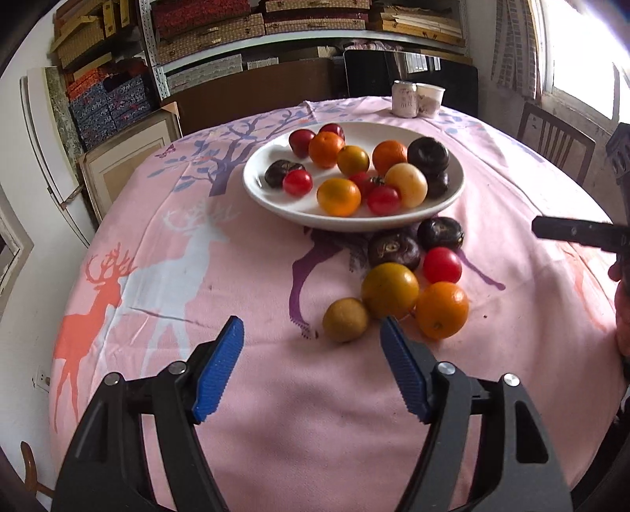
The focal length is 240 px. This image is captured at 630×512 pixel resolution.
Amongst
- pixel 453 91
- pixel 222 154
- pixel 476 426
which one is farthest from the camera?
pixel 453 91

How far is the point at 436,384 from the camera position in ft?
0.21

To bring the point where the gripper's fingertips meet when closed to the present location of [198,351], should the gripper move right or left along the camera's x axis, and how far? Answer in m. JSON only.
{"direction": "left", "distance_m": 0.045}

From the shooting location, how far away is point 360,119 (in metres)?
0.46

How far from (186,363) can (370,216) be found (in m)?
0.19

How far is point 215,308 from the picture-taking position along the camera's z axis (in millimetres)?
175

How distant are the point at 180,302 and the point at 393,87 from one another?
60.2cm

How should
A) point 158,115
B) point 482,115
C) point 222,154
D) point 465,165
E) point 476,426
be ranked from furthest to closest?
point 482,115 → point 158,115 → point 222,154 → point 465,165 → point 476,426

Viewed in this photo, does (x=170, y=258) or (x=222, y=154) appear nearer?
(x=170, y=258)

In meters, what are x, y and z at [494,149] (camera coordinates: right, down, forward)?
(0.353, -0.212, 0.333)

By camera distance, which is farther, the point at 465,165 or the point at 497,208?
the point at 465,165

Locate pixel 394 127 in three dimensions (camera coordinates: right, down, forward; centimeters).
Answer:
(12.8, -20.3, 31.6)

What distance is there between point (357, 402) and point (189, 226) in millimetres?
240

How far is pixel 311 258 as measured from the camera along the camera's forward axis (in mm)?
200

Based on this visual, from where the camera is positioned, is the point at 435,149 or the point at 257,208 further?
the point at 257,208

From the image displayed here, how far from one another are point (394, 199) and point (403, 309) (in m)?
0.11

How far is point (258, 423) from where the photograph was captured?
0.12m

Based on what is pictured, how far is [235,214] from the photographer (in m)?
0.26

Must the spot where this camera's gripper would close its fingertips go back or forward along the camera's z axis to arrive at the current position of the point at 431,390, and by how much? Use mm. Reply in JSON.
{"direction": "back", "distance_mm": 67}

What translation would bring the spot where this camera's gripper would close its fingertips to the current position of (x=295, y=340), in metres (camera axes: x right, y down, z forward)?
(-0.010, 0.018, 0.023)

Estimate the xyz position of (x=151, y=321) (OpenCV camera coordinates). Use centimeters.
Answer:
(-13.4, 5.2, 16.7)

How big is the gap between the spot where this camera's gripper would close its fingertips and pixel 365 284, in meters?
0.04

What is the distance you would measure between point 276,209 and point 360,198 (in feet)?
0.25

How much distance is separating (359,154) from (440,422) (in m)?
0.26

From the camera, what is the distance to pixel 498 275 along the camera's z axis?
0.16 metres

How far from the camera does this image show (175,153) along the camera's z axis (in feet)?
1.54

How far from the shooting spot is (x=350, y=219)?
0.18 meters
